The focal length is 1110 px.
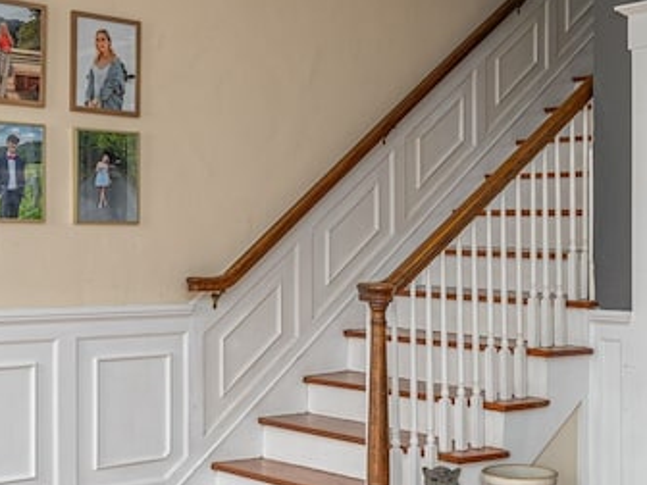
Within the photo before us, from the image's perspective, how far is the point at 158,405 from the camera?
441 centimetres

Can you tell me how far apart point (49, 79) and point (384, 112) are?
1.77m

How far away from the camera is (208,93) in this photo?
15.0ft

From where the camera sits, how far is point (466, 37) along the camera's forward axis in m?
5.63

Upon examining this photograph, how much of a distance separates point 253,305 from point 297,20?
50.3 inches

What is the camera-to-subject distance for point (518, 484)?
387 cm

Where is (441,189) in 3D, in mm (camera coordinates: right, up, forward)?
(574, 258, 5471)

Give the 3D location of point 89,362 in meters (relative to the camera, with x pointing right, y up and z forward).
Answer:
(-0.90, -0.46, 4.20)

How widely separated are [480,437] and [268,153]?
4.96ft

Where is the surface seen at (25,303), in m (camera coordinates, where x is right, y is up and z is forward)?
(-1.10, -0.22, 4.02)

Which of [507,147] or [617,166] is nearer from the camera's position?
[617,166]

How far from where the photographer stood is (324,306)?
4979mm

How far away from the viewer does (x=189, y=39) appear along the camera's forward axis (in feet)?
14.8

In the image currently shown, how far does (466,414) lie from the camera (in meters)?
4.16

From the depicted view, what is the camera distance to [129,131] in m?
4.31

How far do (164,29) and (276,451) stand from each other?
180 centimetres

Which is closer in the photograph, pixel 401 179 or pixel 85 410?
pixel 85 410

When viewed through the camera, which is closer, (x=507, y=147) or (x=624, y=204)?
(x=624, y=204)

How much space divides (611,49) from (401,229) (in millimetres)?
1291

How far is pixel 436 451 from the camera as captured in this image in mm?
3928

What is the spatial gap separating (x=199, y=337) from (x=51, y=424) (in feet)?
2.39
